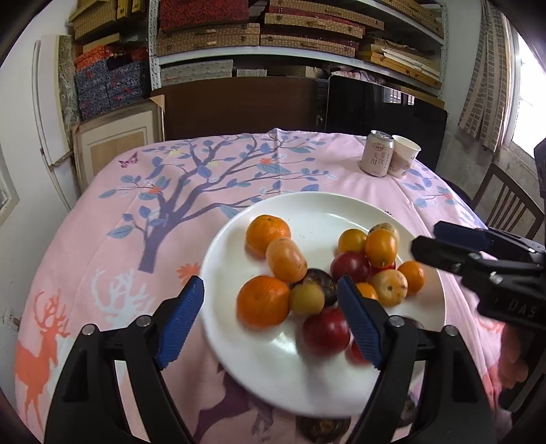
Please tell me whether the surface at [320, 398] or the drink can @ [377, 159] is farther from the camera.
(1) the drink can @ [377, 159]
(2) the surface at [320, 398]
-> 1
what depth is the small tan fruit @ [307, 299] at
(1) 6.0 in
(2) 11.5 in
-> 1
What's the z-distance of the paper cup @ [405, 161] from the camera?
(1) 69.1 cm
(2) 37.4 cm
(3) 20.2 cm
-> 2
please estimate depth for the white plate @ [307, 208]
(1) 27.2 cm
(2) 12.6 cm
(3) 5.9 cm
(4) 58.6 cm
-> 1
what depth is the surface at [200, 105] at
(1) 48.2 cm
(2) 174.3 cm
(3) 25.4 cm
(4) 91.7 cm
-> 4
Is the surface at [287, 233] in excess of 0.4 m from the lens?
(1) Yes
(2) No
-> 2
